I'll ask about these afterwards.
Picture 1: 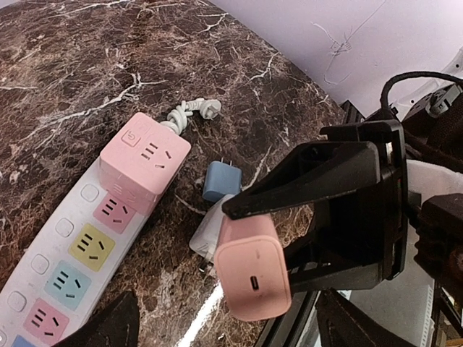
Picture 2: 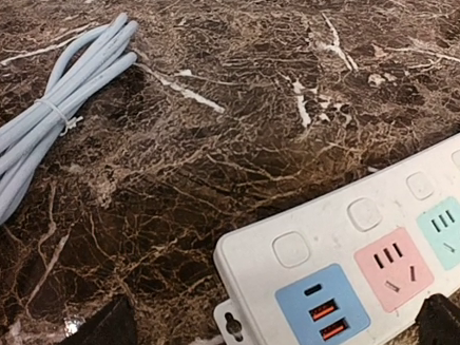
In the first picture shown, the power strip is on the left.
